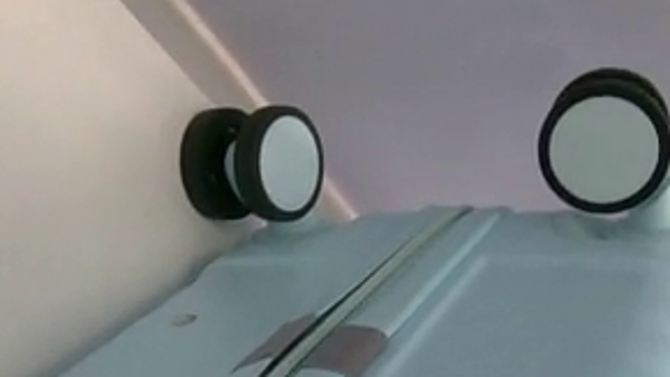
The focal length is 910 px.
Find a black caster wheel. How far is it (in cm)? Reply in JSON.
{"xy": [608, 128], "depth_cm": 35.6}
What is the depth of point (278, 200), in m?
0.411
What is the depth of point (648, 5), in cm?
38.3
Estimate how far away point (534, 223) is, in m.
0.399
